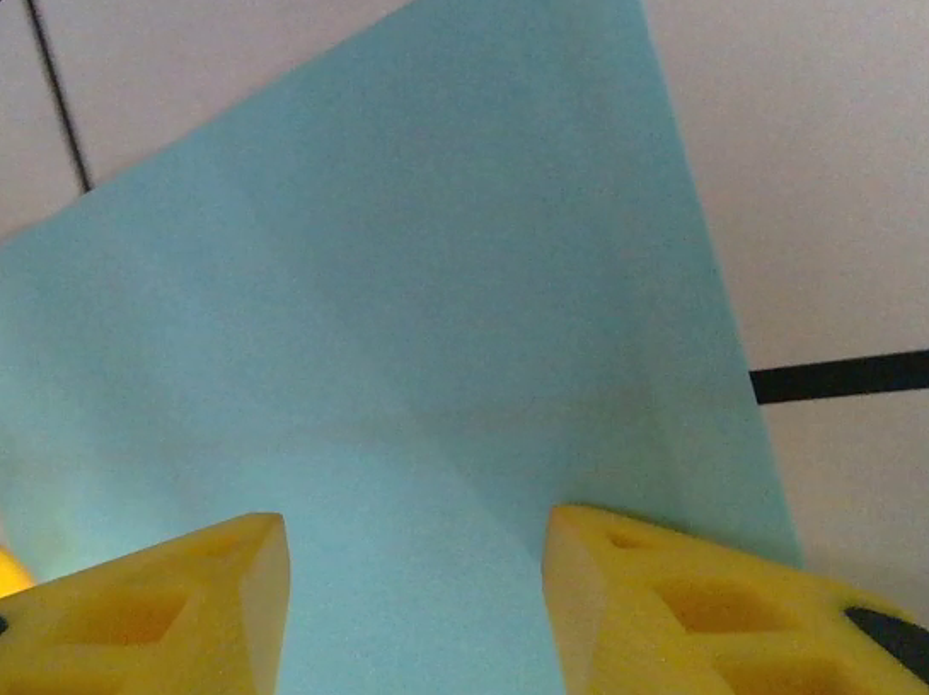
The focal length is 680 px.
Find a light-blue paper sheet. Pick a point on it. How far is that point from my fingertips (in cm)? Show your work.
Where the fingertips would meet: pixel (416, 545), depth ≈ 9.3 cm
Light-blue paper sheet: pixel (404, 310), depth ≈ 9.9 cm
Forward = object depth - fingertip depth = 9.9 - 9.3 = 0.6 cm
Right of the fingertips ≈ -0.2 cm
Down from the fingertips ≈ -3.2 cm
Total distance = √(forward² + right² + down²) = √(0.6² + (-0.2)² + (-3.2)²) = 3.3 cm
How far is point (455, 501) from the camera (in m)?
0.101
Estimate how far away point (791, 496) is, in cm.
7.5
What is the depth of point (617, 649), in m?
0.065
